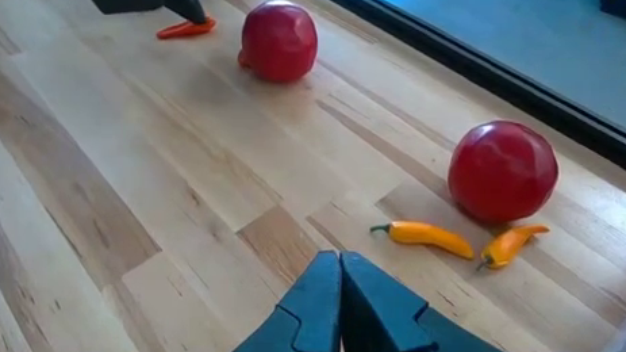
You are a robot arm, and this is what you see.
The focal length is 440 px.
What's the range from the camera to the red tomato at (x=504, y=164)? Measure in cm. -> 27.6
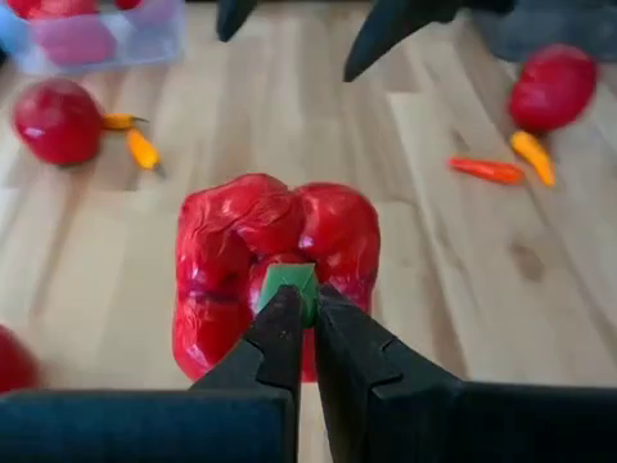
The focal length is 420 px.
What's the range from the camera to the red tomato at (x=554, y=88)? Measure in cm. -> 33.3
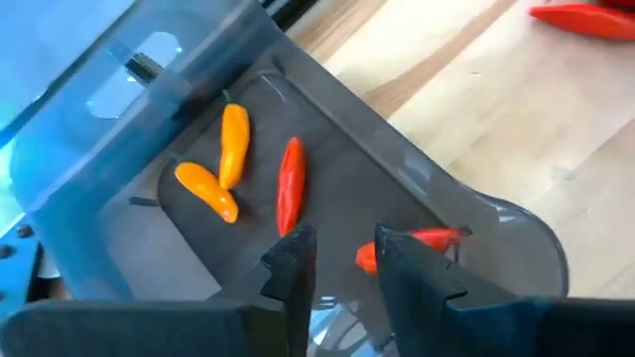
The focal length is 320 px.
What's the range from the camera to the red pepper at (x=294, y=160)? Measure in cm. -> 18.6
